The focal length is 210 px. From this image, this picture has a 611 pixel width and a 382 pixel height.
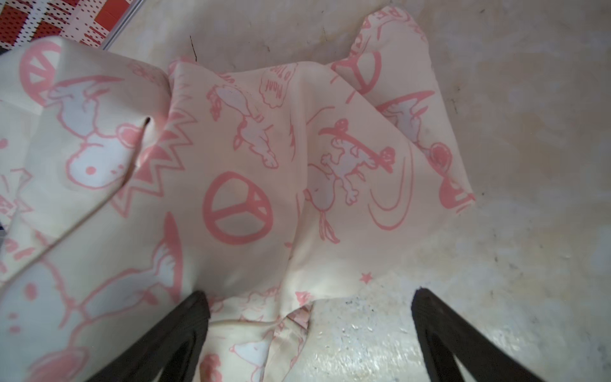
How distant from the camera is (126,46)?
0.31 metres

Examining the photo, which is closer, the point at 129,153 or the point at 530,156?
the point at 129,153

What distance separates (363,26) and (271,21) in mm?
99

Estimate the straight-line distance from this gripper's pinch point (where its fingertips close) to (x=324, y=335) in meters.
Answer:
0.10

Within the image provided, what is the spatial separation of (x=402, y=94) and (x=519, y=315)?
0.14 meters

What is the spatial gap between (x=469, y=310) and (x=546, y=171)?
0.288 ft

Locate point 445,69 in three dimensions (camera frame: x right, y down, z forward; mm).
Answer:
(93, -74, 144)

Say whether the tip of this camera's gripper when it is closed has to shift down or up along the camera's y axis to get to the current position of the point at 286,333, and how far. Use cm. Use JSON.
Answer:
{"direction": "down", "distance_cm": 6.2}

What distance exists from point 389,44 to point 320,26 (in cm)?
7.5

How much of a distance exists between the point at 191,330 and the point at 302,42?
8.19 inches

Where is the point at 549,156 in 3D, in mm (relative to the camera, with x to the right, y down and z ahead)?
(136, -17, 119)

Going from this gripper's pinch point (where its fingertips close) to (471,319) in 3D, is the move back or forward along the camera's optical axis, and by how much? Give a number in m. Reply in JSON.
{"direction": "forward", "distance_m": 0.038}

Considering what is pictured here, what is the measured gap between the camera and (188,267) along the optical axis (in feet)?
0.29

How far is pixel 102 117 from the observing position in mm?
90

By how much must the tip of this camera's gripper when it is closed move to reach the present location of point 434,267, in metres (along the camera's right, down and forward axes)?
(0.083, -0.002, 0.045)

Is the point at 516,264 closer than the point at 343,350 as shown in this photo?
Yes

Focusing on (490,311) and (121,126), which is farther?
(490,311)

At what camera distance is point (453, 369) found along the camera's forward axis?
0.08 metres

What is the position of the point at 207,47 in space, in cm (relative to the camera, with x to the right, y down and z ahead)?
(-11.3, -14.7, 24.0)

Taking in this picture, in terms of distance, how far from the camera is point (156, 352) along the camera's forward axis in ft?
0.22

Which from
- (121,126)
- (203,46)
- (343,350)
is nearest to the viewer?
(121,126)

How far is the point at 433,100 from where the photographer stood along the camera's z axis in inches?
5.06

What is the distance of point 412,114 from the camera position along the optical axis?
131 millimetres

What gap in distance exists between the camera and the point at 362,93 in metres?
0.14

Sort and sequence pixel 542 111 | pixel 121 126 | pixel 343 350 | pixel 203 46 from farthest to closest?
pixel 203 46 > pixel 343 350 > pixel 542 111 > pixel 121 126

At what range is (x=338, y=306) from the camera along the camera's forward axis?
0.552 feet
